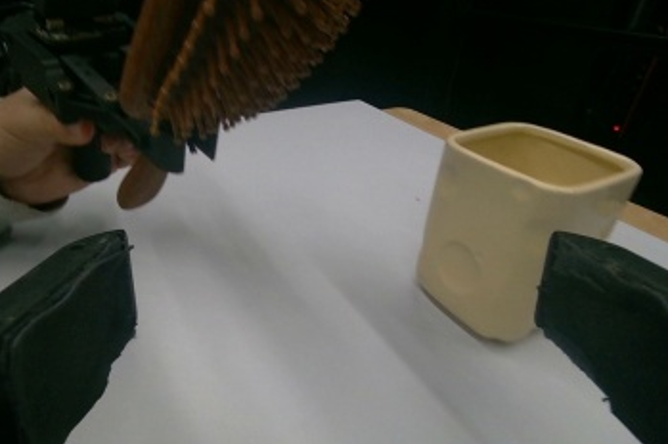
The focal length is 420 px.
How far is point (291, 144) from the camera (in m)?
0.515
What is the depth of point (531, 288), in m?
0.224
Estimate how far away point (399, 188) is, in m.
0.426
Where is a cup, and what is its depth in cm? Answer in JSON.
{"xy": [531, 182], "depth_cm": 19.7}
